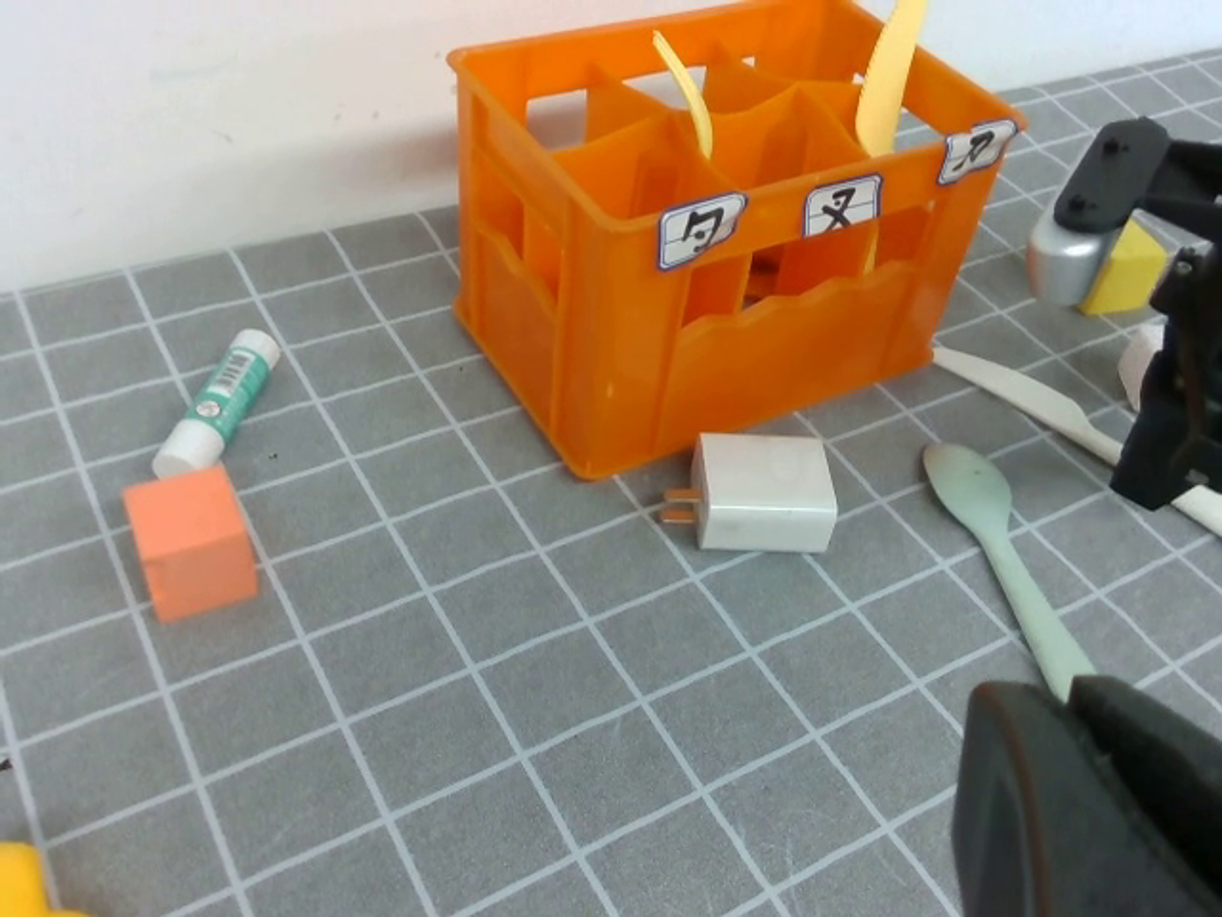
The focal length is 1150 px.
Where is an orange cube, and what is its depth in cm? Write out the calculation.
Location: (188, 545)
Edges: (175, 476), (211, 609)
Size in pixels = √((211 - 175)² + (609 - 476)²) = 138 px
Physical size ≈ 5.1 cm
Distance = focal length × physical size / size in pixels = 1150 × 5.1 / 138 = 42.5 cm
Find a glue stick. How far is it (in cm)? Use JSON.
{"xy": [216, 402], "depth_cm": 48.6}
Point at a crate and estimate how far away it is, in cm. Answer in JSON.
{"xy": [716, 251], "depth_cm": 44.3}
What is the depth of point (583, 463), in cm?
49.5
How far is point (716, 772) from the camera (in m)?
0.406
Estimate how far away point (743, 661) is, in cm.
44.0
